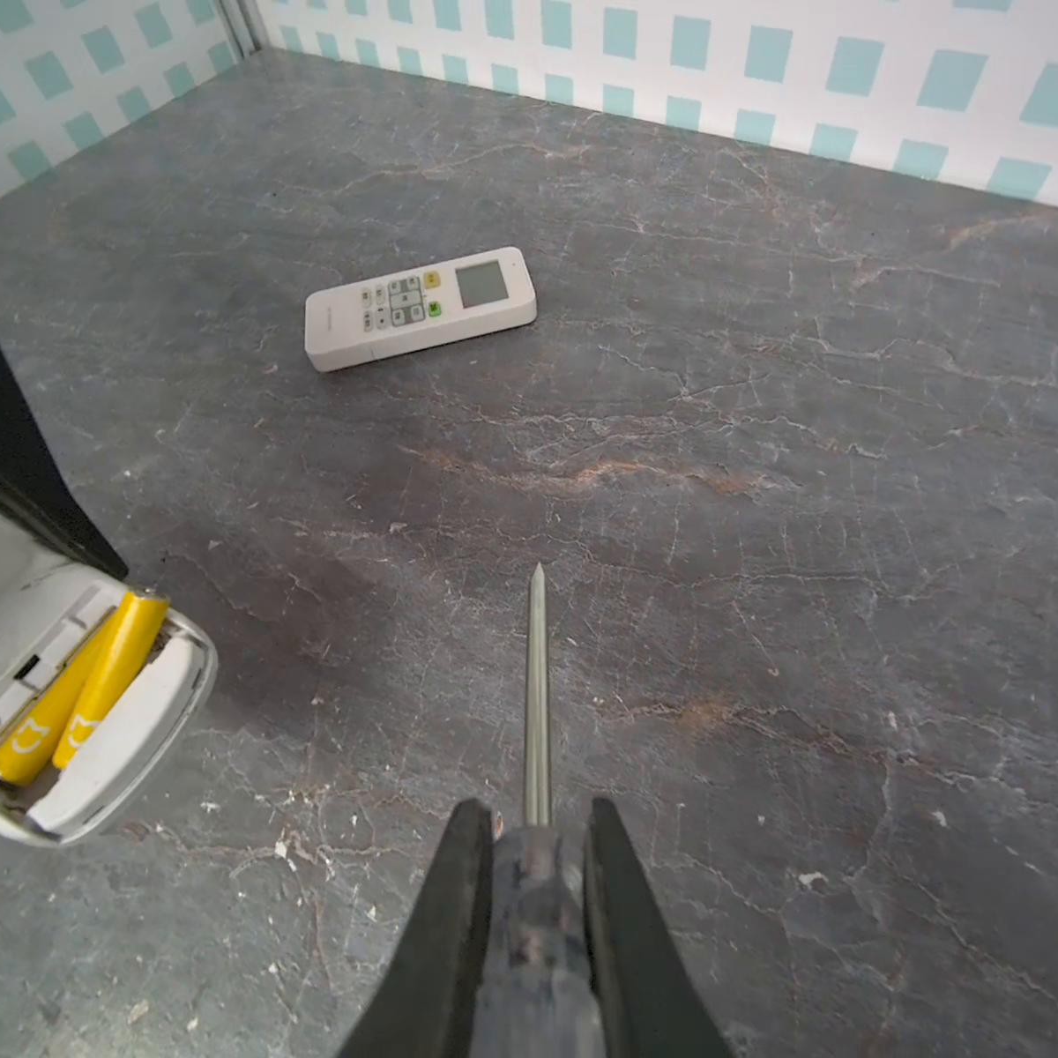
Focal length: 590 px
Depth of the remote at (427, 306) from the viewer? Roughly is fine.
34 cm from the camera.
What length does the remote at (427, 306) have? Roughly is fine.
close to 13 cm
